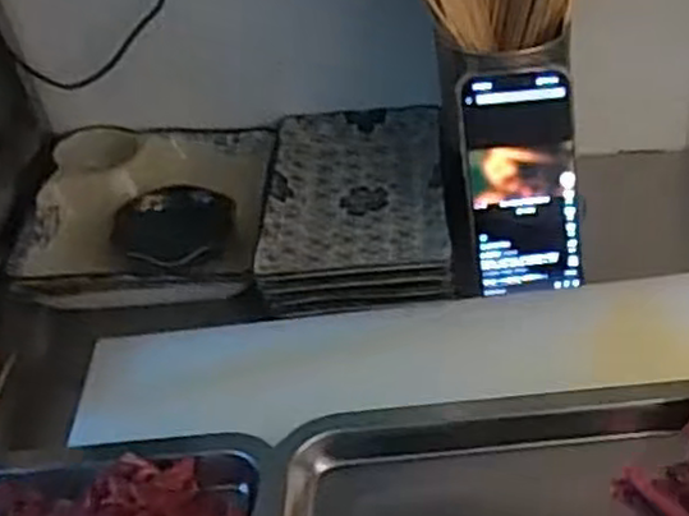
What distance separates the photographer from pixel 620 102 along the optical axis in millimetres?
759

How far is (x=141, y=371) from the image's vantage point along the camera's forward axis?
604 mm

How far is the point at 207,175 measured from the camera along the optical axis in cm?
75.5

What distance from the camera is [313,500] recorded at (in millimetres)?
498

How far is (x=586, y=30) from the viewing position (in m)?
0.741

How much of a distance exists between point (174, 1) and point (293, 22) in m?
0.084

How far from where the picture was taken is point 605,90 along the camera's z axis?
75.9 centimetres

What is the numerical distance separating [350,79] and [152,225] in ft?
0.623

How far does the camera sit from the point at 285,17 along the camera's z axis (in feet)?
2.307

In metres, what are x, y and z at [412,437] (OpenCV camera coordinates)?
(0.042, 0.109, 0.530)

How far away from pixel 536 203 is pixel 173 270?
261 millimetres

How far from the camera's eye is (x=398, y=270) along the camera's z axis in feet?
2.003

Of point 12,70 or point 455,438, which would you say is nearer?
point 455,438

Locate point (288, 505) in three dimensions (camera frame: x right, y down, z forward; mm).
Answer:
(-29, 135, 487)

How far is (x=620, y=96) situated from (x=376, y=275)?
0.304 meters

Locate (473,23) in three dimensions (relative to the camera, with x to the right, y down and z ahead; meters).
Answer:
(0.095, -0.167, 0.641)

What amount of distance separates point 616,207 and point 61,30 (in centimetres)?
47.0

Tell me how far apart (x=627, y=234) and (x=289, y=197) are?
0.321 meters

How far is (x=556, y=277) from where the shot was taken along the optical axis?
0.620 m
